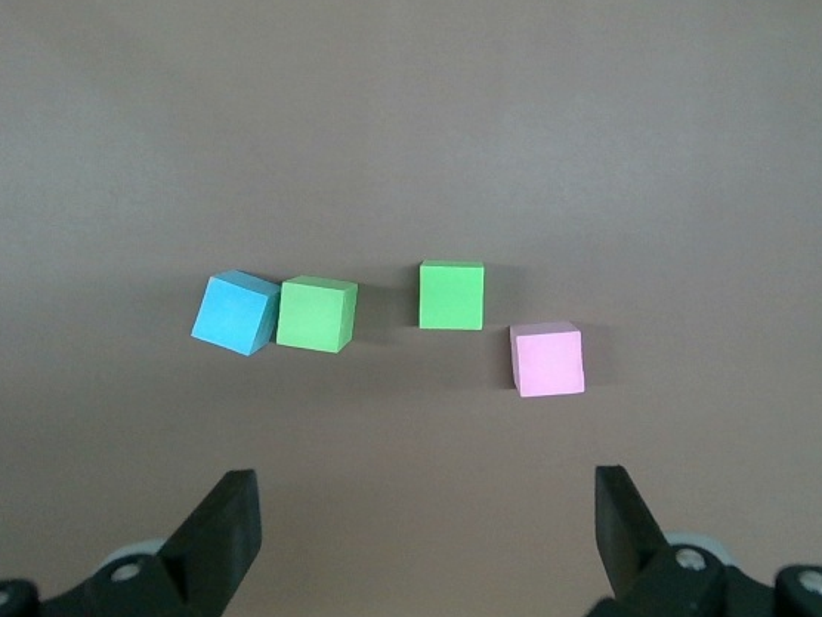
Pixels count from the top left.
[request] Determine the physical width of the blue block @ (x=237, y=315).
[reply] Close to 7.0 cm.
[request] Report the point-to-point distance between the green block @ (x=317, y=305) and the blue block @ (x=237, y=315).
[reply] roughly 7.7 cm
[request] Range to the green block @ (x=317, y=305)?
[reply] I'd estimate 53.6 cm.
